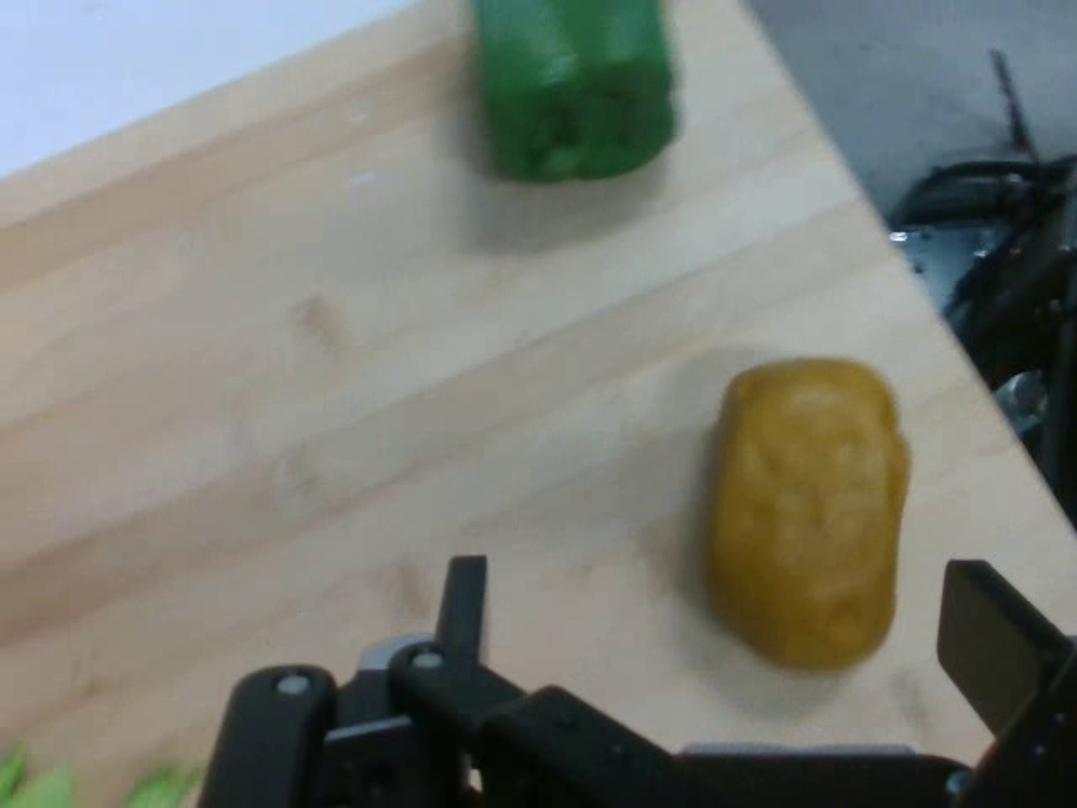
1. Imagine sliding the pepper at 576,85 to where the potato at 806,507 is: how far left/right, up/down and forward/back does it go, by the camera's axes? In cm, please.
6.3 right, 12.4 down and 2.3 back
2. With the gripper camera view in mind, would the potato be narrower than 7 centimetres?
Yep.
